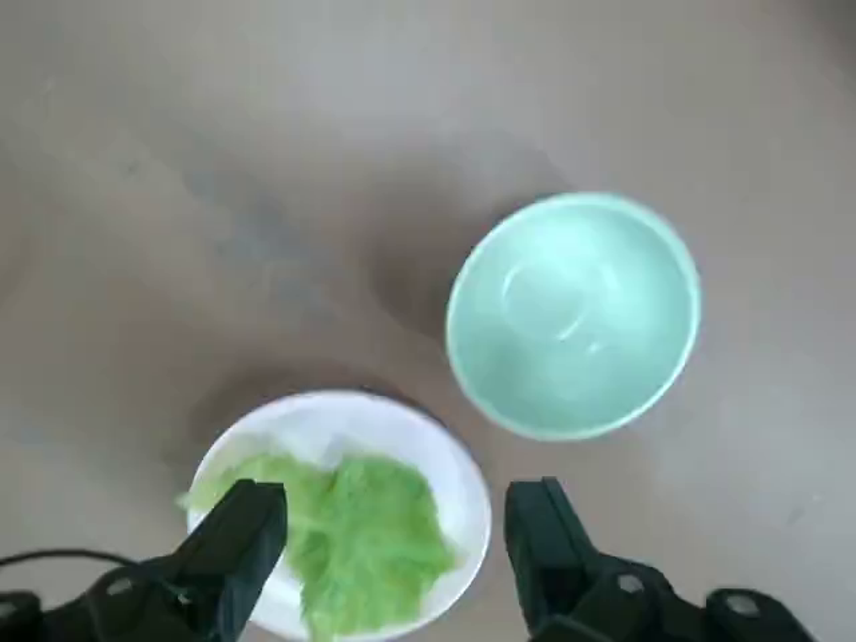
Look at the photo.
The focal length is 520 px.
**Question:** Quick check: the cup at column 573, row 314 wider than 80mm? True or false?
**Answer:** True.

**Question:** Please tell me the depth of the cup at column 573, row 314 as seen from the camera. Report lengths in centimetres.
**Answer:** Somewhere near 28.5cm.

